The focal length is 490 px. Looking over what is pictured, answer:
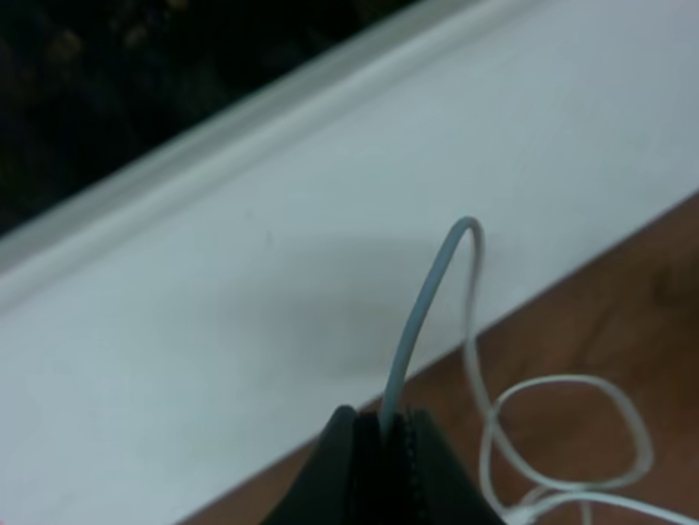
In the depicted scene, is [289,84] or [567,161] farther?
[567,161]

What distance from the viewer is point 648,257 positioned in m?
0.584

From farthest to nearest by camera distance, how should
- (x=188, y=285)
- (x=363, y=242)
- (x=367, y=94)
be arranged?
1. (x=363, y=242)
2. (x=188, y=285)
3. (x=367, y=94)

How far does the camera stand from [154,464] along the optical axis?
20.48 inches

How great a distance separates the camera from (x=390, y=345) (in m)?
0.554

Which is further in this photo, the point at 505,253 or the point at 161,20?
the point at 161,20

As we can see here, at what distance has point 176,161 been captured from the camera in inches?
14.35

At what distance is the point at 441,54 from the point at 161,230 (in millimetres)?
248

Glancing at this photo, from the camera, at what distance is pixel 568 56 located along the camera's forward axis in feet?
1.340

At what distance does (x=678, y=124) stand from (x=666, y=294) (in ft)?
0.639

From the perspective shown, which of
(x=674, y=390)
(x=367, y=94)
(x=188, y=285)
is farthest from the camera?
(x=674, y=390)

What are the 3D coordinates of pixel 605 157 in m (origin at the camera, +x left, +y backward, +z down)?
(-0.275, -0.504, -0.113)

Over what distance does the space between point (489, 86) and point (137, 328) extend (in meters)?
0.352

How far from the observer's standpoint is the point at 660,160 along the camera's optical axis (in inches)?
21.39

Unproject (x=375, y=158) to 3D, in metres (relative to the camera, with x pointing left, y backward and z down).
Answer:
(-0.022, -0.398, -0.085)

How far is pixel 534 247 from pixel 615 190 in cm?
11.7

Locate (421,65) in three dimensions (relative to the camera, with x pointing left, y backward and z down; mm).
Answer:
(-55, -366, -150)

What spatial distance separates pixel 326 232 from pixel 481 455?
29.8 centimetres

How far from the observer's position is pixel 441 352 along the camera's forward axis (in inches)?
23.70

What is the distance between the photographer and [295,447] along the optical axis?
603 millimetres

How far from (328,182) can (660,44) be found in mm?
347

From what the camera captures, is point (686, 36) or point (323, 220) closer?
point (323, 220)

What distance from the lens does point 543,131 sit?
0.449 m
